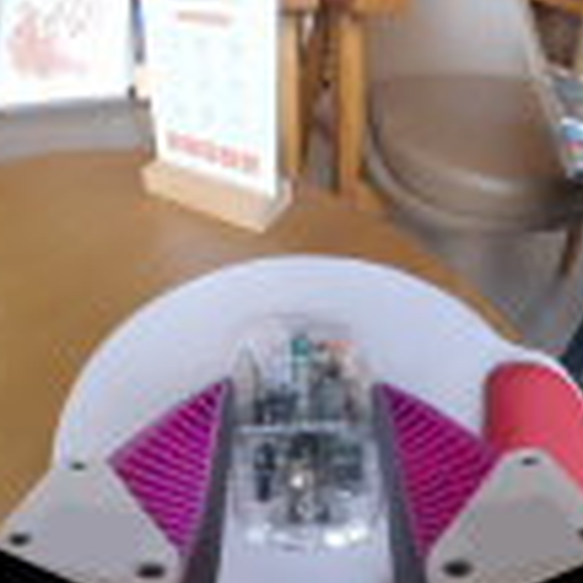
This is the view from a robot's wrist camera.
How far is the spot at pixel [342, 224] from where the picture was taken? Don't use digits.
thirty-two centimetres

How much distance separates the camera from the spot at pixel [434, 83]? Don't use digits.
eighty centimetres

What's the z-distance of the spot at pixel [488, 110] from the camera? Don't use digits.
seventy-two centimetres

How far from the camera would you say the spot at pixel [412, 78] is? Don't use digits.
eighty-two centimetres

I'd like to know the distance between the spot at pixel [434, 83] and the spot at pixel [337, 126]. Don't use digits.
twenty-nine centimetres

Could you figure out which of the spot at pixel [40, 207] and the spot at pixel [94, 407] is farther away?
the spot at pixel [40, 207]

